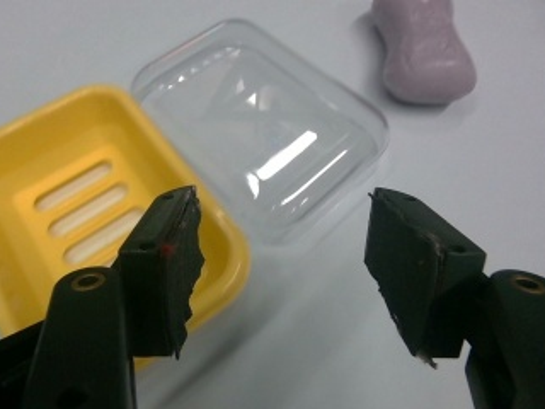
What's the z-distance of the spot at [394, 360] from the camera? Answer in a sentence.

I'd estimate 16.2 centimeters.

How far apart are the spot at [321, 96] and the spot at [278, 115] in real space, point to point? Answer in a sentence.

I get 3.0 centimeters.

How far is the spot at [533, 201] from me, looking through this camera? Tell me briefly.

Approximately 20.2 centimeters.

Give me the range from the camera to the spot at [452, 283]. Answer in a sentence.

That's 7.4 centimeters.

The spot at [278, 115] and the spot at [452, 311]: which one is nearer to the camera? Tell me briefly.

Going with the spot at [452, 311].

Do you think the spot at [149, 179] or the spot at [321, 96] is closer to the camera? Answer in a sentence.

The spot at [149, 179] is nearer the lens.

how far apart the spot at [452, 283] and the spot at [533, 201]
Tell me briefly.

Estimated: 16.5 centimeters.

